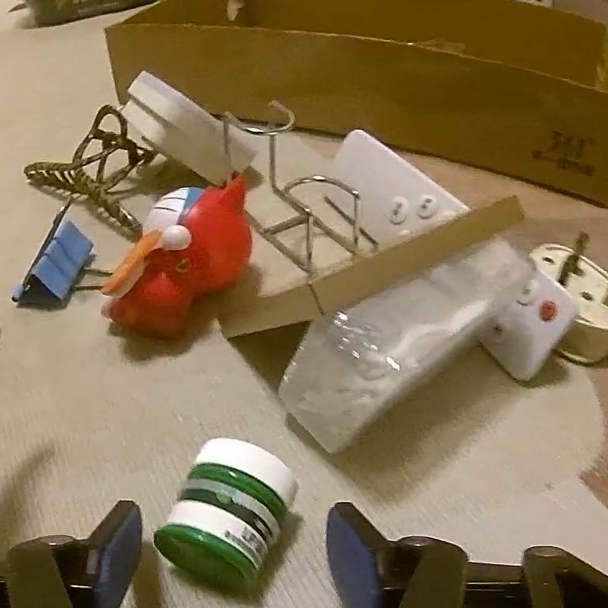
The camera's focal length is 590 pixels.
the small green jar measured width:
1.2in.
the green lid distance from lens:
5.9in.
the small green jar depth (from camera):
6.0in.
